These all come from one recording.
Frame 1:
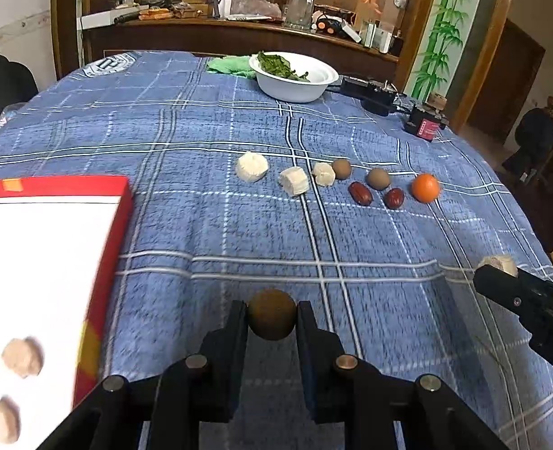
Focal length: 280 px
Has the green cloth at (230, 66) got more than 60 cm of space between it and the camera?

No

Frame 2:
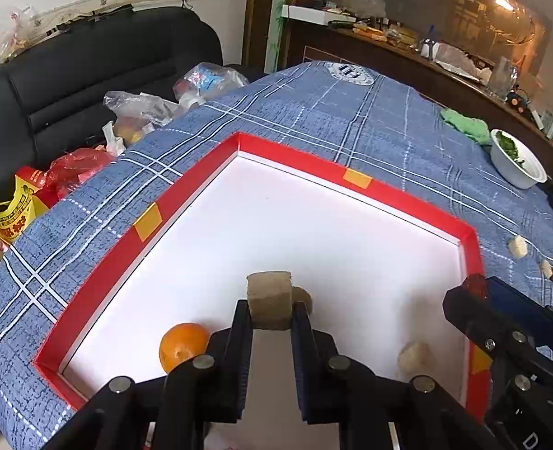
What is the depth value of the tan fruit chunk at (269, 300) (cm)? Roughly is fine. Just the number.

10

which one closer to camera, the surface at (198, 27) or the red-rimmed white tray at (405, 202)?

red-rimmed white tray at (405, 202)

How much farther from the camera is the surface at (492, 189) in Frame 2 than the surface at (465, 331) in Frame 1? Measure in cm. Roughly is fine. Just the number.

16

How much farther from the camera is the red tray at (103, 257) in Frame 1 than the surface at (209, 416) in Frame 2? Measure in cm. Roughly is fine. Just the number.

8

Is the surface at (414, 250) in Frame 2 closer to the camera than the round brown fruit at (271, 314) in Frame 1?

No

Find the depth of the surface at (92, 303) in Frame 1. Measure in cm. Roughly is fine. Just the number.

12

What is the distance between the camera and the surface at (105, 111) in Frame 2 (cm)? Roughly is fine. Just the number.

71

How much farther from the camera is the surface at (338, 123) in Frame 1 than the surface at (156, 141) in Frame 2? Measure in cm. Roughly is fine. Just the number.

11

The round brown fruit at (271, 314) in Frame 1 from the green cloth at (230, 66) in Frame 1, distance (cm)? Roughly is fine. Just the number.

49

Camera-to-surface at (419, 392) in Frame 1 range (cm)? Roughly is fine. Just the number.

6

